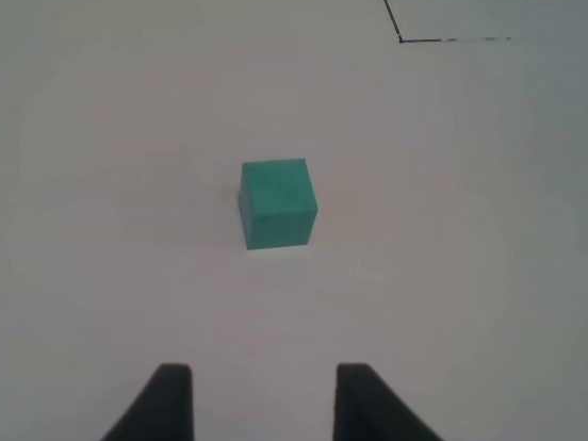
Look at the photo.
The sideways correction needed to align the end effector with the green cube @ (278, 205) is 1.3 cm right.
Depth-wise, along the approach, the green cube @ (278, 205) lies in front of the fingers by 24.6 cm.
